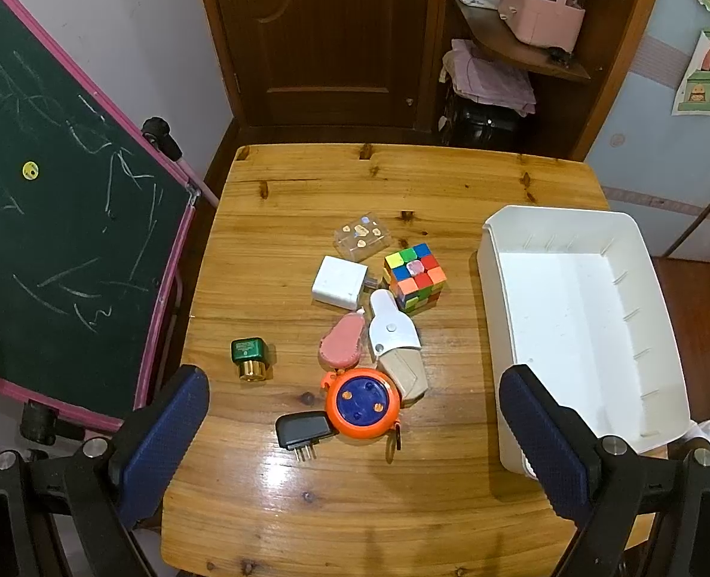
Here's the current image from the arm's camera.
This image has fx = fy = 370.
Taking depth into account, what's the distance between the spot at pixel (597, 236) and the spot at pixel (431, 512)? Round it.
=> 42 centimetres
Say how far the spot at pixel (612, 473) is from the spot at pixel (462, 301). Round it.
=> 40 centimetres
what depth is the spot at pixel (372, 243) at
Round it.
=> 46 centimetres
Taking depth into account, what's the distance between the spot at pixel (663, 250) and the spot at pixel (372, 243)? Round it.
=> 151 centimetres
